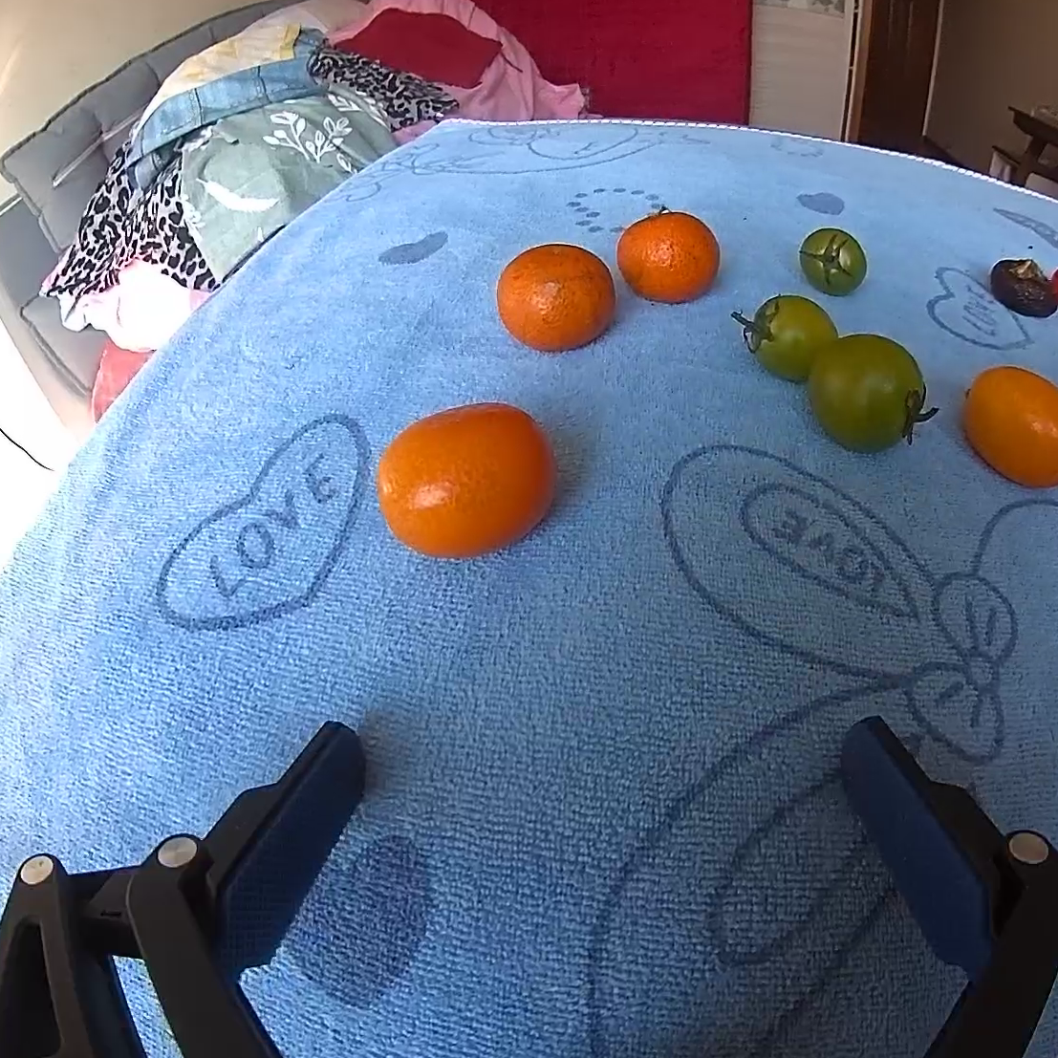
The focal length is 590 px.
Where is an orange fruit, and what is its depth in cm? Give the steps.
Position in the image: (463, 481)
Endpoints: (378, 503), (553, 460)
Size in pixels = √((553 − 378)² + (503 − 460)²) = 180 px
Physical size ≈ 4.0 cm
Distance = focal length × physical size / size in pixels = 590 × 4.0 / 180 = 13.1 cm
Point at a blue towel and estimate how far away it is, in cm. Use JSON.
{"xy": [606, 920], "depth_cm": 9.1}
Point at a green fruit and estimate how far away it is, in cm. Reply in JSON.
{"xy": [866, 385], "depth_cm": 14.5}
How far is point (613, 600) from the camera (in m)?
0.131
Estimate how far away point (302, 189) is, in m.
0.668
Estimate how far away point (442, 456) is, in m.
0.120
